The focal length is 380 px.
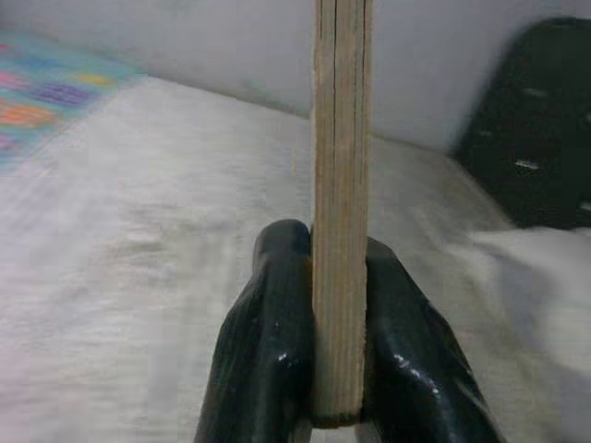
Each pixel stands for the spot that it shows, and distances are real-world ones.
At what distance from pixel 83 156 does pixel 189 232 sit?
0.33 metres

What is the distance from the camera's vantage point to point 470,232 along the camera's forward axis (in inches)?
39.90

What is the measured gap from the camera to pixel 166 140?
0.96 metres

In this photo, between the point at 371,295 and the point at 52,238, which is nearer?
the point at 371,295

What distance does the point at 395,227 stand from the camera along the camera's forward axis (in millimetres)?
925

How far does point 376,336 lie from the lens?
61mm

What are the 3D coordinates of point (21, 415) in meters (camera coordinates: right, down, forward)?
(-0.283, 0.195, 0.385)

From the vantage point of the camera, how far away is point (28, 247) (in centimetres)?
56.4

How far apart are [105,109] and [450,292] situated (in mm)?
976

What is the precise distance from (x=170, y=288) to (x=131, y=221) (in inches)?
7.13

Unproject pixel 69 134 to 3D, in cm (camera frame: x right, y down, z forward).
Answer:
(-53.1, -20.5, 86.3)

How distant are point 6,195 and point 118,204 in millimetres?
175

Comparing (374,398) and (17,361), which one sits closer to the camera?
(374,398)

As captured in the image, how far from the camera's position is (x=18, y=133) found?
2.660 ft

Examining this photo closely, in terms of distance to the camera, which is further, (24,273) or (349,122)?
(24,273)

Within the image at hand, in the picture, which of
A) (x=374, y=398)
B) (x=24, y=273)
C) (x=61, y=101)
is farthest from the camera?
(x=61, y=101)

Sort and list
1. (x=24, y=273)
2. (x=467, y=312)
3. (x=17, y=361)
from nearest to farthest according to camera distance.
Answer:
(x=17, y=361)
(x=24, y=273)
(x=467, y=312)

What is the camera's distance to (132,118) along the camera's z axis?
1015 mm

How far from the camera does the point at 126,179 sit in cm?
77.8

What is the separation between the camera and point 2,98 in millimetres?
909

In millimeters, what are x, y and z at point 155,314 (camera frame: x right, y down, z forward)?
(-202, 127, 525)

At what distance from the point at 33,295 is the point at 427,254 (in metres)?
0.74

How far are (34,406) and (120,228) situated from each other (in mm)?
316
